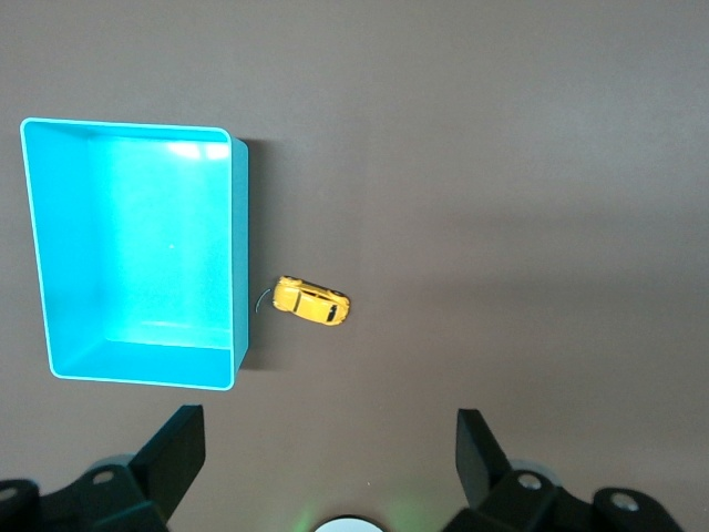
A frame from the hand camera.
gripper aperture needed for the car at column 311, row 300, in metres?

0.049m.

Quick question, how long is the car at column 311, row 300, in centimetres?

10.9cm.

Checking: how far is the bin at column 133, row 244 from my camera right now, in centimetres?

61.1cm.

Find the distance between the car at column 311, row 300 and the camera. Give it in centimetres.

58.5cm.

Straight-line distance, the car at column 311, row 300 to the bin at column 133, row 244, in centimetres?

27.1cm.

